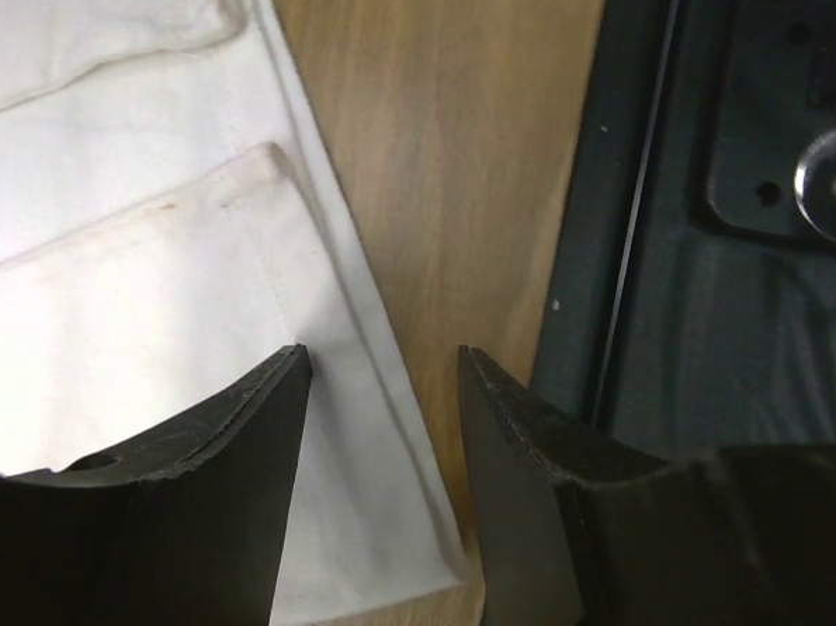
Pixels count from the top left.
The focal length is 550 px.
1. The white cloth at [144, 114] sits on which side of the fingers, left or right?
left
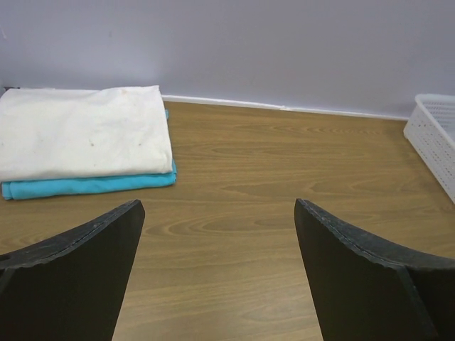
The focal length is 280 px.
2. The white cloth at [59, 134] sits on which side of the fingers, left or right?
left
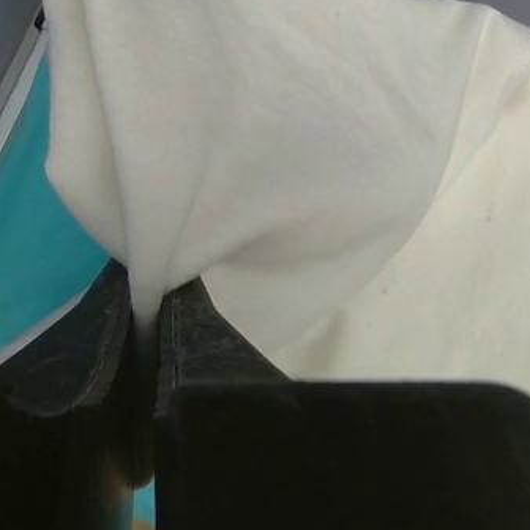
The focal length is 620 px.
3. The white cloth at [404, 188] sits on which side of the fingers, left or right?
right
